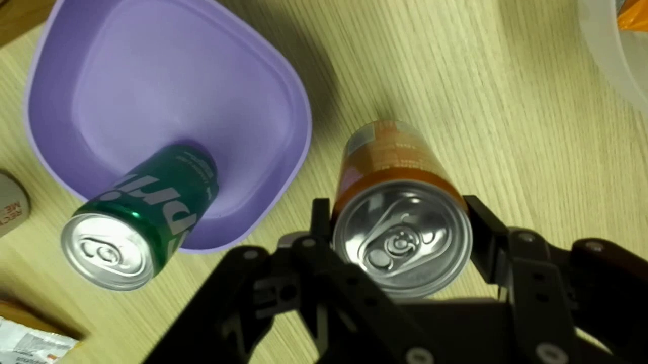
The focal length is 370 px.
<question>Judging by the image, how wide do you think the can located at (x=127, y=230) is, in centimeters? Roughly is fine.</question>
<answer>5 cm</answer>
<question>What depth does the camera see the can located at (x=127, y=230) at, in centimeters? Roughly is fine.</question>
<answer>20 cm</answer>
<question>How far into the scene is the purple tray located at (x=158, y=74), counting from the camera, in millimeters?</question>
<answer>271 mm</answer>
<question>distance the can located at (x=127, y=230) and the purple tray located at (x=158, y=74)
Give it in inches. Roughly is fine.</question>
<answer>5 in</answer>
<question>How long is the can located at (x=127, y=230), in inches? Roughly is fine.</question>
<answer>4 in</answer>
